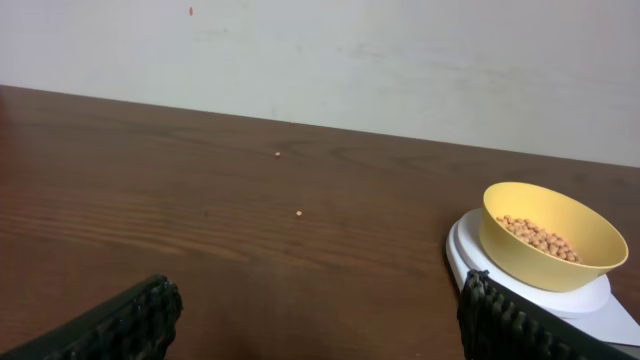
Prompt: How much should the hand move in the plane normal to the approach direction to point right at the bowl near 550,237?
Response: Right 23.4 cm, then down 12.6 cm

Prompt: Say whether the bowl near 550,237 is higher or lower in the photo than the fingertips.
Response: Higher

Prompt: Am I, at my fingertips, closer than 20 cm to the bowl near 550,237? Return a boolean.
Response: False

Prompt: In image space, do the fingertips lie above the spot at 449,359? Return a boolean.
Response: True

